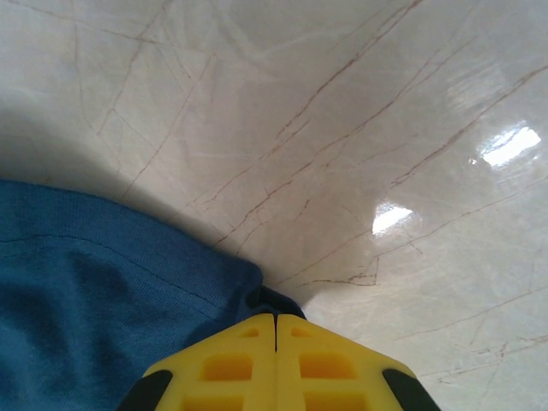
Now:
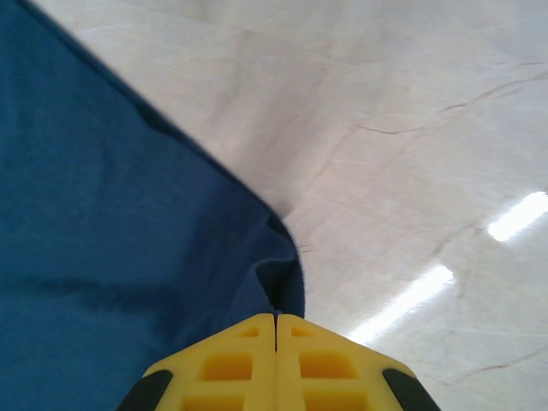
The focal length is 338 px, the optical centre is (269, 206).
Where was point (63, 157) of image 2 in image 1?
out of view
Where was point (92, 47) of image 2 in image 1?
out of view
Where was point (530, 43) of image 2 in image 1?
out of view
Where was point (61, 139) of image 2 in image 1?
out of view
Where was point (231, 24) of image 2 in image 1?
out of view
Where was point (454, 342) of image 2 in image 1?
out of view
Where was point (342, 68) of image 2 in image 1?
out of view
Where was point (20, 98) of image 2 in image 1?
out of view
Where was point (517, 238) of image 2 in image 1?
out of view
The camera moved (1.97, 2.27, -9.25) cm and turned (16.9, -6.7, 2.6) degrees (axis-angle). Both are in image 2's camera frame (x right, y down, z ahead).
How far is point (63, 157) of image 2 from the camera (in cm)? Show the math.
Same point in image 1: out of view, so can't triangulate
Depth ≈ 19.4 cm
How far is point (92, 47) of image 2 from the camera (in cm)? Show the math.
Same point in image 1: out of view, so can't triangulate
Depth ≈ 17.0 cm
